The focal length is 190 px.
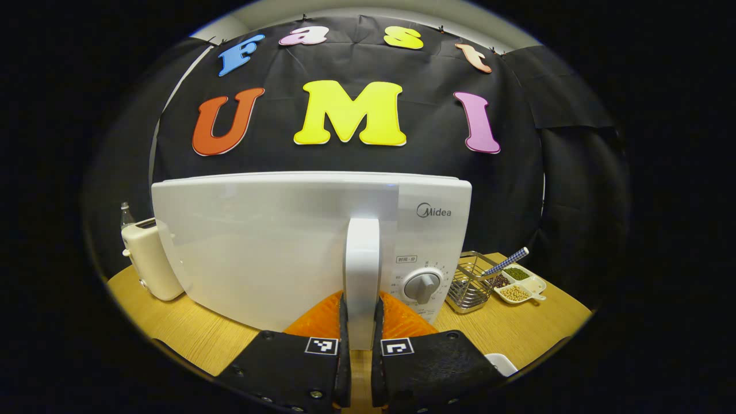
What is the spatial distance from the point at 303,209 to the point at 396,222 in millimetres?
67

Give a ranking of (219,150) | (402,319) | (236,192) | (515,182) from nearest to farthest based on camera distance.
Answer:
1. (402,319)
2. (236,192)
3. (219,150)
4. (515,182)

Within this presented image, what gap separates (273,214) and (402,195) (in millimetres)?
95

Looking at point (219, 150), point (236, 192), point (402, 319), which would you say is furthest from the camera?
point (219, 150)

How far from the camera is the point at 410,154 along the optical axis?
496mm

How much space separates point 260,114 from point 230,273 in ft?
1.78

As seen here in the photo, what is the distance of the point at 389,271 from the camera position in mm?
142

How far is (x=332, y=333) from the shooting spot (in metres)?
0.08

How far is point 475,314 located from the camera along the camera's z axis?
225 millimetres

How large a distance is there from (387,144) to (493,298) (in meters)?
0.51

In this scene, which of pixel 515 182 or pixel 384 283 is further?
pixel 515 182

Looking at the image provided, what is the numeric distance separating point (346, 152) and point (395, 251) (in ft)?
1.36

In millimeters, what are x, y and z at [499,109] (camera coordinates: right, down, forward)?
(545, -460, 485)

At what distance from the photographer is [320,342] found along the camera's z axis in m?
0.06

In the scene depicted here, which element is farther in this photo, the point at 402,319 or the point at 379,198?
the point at 379,198

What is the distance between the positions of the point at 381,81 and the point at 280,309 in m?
0.68

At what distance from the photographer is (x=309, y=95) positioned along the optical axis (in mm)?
446

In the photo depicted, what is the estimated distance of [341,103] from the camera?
0.46m

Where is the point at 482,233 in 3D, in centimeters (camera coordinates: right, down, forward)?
(41.8, 9.9, 55.6)

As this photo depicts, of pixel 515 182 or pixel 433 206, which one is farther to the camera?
pixel 515 182

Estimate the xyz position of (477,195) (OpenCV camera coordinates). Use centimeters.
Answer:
(37.3, -5.2, 53.0)

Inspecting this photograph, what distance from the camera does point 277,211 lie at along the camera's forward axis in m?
0.12

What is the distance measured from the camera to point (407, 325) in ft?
0.28
